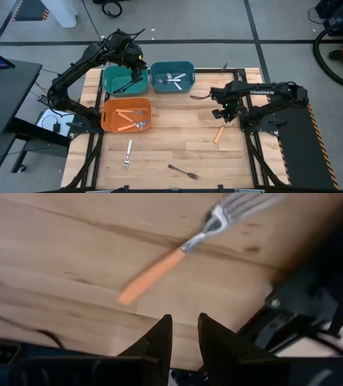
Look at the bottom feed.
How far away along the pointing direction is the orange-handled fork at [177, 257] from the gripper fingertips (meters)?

0.085 m forward.

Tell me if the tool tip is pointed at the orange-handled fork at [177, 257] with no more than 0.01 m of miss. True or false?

False

